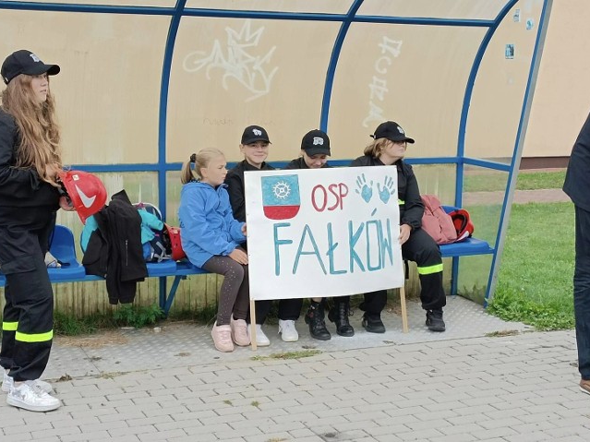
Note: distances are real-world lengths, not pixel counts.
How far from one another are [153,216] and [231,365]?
4.14ft

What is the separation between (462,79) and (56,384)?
13.3 ft

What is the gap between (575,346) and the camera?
241 inches

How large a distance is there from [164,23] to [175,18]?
8 centimetres

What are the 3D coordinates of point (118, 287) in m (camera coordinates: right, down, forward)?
(-1.10, 0.42, 5.96)

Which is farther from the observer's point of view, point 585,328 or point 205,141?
point 205,141

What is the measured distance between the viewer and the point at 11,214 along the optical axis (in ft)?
15.6

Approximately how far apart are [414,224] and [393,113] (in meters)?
1.19

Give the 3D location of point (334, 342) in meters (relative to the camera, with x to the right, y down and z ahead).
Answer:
(0.26, 0.80, 6.22)

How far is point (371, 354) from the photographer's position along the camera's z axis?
19.5 feet

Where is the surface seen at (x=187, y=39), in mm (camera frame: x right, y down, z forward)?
(-742, -1261, 6612)

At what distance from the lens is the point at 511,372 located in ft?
18.4

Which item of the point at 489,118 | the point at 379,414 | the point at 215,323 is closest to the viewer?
the point at 379,414

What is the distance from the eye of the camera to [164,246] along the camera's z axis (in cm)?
636

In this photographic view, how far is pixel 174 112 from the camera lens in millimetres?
6740

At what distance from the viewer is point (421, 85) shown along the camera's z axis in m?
7.49

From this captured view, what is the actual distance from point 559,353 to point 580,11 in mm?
11396

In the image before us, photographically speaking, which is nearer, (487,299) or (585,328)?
(585,328)

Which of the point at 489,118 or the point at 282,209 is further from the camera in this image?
the point at 489,118

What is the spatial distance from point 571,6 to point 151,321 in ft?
38.5

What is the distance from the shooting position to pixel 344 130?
736 centimetres

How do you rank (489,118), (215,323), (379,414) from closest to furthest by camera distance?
1. (379,414)
2. (215,323)
3. (489,118)

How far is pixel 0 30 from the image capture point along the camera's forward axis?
6.07 m
